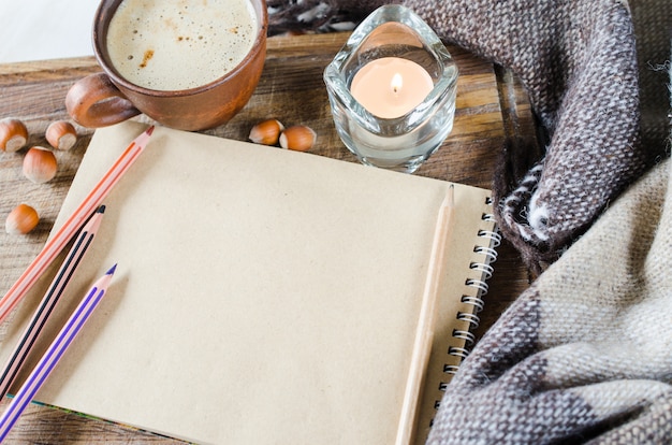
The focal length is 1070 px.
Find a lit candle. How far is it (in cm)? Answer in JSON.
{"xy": [391, 86], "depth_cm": 51.6}
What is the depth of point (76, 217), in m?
0.506
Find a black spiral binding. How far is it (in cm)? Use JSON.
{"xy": [478, 297], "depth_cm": 49.1}
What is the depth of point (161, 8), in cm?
51.1
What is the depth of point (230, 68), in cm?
50.0
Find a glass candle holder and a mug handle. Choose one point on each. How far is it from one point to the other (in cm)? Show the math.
Glass candle holder: at (393, 90), depth ≈ 51.5 cm
Mug handle: at (98, 102), depth ≈ 50.7 cm
Gap across the image ≈ 14.0 cm
Depth gap = 51.5 - 50.7 = 0.8 cm
Straight-line distance = sqrt(gap across the image^2 + depth gap^2) = sqrt(14.0^2 + 0.8^2) = 14.0 cm
